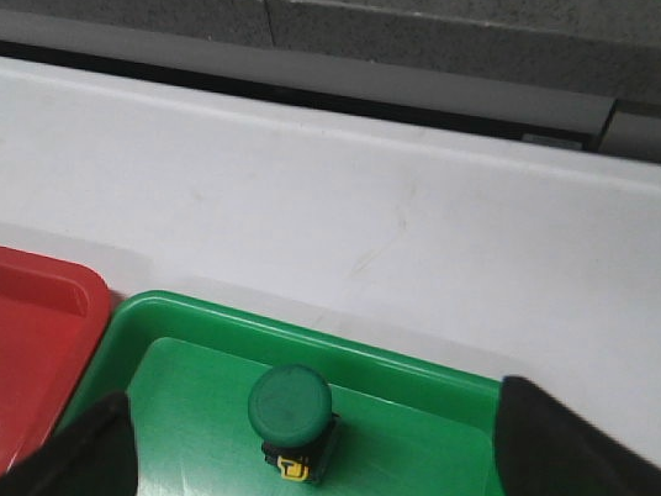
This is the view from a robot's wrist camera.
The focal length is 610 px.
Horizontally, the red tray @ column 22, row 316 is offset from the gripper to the left.
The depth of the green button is 27.1 cm.
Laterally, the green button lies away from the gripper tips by 1.1 cm to the left.
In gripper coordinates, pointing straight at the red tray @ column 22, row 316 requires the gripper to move down.
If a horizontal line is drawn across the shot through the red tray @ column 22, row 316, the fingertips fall below it.
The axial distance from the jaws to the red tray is 26.1 cm.
